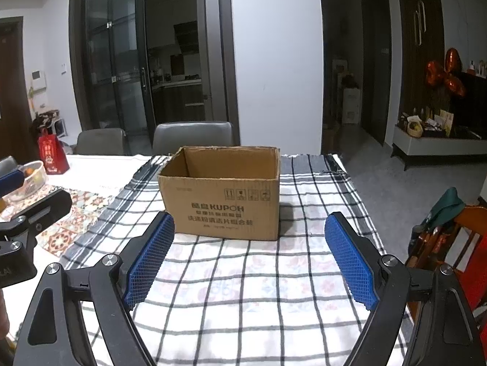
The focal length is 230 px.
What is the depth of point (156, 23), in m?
3.218
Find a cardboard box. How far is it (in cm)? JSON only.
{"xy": [217, 191], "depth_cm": 39.8}
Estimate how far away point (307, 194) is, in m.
0.585
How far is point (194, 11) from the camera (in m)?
3.112
